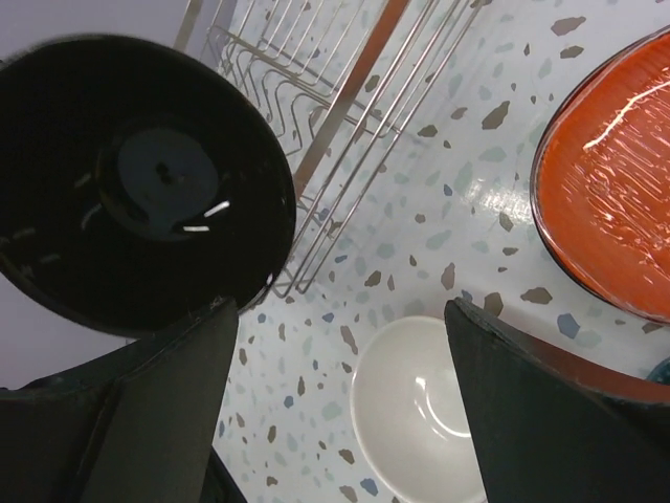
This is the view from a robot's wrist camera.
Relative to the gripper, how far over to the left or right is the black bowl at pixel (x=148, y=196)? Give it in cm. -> left: 8.2 cm
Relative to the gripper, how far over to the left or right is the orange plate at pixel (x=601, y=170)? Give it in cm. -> right: 14.9 cm
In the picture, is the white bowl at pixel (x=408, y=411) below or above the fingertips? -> below
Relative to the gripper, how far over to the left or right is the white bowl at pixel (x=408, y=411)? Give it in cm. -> right: 5.1 cm
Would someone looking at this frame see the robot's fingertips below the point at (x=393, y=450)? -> no
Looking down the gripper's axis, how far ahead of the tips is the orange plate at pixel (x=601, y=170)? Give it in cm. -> 10.6 cm
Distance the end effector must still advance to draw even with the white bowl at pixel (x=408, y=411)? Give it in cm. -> 2.9 cm
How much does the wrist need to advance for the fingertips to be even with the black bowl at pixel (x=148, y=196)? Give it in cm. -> 5.0 cm
